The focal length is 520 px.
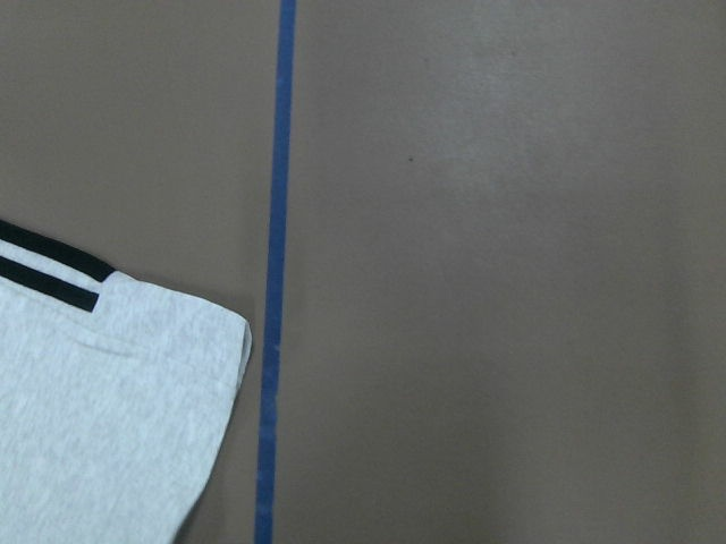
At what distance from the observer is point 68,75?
1.112 feet

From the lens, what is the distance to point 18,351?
31.1 centimetres

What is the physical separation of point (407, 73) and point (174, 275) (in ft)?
0.59

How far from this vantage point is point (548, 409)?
0.26 m

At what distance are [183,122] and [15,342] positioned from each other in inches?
6.51

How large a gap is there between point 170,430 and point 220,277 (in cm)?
8.9

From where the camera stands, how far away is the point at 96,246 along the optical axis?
318 millimetres

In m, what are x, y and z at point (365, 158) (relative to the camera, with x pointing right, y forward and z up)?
(0.001, 0.298, 0.064)

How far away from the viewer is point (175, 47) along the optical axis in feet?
1.08

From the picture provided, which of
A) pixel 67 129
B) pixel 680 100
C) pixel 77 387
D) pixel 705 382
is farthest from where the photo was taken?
pixel 67 129

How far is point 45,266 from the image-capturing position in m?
0.32

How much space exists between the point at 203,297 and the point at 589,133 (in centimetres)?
23.1

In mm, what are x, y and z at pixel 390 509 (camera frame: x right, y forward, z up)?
(13, 267, -122)

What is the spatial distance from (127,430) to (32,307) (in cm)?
9.7

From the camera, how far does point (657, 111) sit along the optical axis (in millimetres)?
276

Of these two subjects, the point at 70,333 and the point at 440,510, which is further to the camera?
the point at 70,333

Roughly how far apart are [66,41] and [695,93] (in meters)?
0.38

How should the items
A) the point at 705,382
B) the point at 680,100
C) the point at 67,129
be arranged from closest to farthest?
the point at 705,382 → the point at 680,100 → the point at 67,129

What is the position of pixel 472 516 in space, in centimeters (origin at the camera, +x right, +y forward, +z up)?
(5.4, 26.0, -12.2)

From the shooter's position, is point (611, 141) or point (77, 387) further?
point (77, 387)

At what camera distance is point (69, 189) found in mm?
326

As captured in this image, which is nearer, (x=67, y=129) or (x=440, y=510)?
(x=440, y=510)

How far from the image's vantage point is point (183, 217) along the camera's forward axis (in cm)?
31.1
